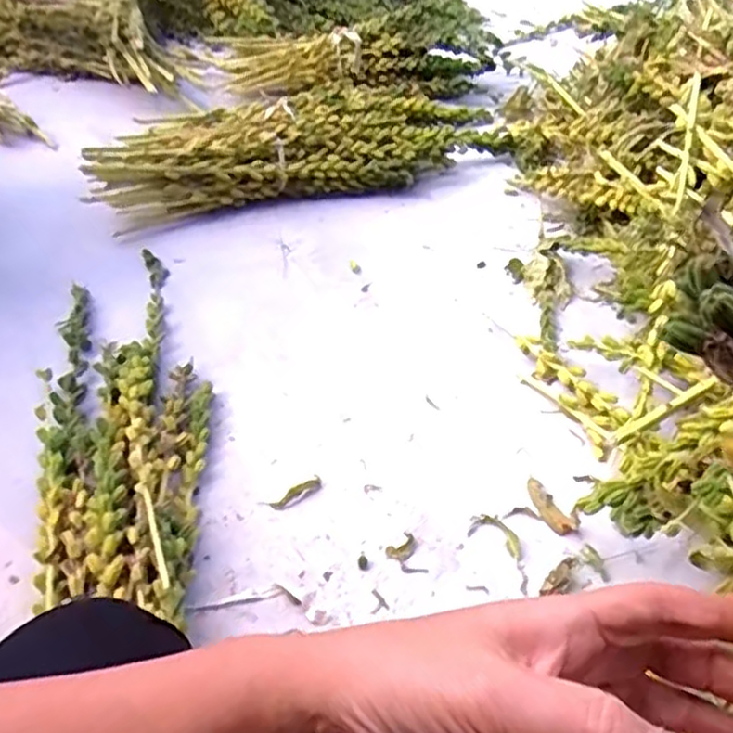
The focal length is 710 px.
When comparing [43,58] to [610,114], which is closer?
[610,114]

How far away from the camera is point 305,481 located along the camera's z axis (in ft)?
3.23

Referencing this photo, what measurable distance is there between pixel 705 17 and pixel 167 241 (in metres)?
1.12

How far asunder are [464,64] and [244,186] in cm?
79.7

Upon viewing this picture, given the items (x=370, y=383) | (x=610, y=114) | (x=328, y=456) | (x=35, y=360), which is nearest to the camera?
(x=328, y=456)

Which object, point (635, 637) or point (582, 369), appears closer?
point (635, 637)

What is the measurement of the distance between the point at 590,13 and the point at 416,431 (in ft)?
4.02

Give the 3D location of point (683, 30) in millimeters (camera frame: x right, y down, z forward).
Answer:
(613, -651, 1381)

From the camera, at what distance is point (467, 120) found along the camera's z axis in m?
1.81

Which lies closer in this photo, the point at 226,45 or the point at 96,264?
the point at 96,264

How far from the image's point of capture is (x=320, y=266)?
135.6 centimetres

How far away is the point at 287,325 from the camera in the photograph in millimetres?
1254

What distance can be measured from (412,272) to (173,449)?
0.58 metres

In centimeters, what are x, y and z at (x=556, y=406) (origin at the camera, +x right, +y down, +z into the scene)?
(29.5, 6.3, 110.8)

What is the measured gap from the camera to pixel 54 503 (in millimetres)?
892

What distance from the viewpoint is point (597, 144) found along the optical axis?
4.628 feet

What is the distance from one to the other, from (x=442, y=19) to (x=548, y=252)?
844mm

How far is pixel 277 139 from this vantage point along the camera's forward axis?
57.20 inches

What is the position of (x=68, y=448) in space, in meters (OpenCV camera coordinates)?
(-0.408, 0.112, 0.976)

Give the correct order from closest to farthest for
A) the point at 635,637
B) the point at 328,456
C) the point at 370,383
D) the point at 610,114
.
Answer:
the point at 635,637 < the point at 328,456 < the point at 370,383 < the point at 610,114

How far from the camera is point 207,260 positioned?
1369mm

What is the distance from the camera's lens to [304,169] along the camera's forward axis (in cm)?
148.0

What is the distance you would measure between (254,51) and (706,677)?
6.532 feet
